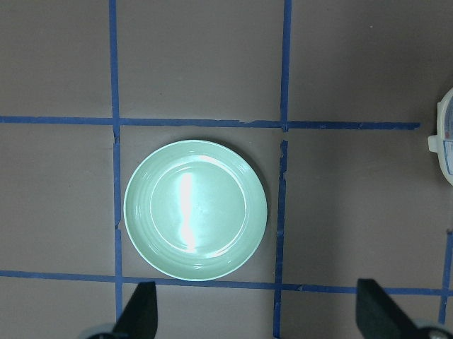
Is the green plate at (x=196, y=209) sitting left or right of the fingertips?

left

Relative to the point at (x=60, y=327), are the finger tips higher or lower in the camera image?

higher

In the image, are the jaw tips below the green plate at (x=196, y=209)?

yes

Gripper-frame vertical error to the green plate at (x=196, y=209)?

down by 1.4 in

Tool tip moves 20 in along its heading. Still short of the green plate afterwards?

no

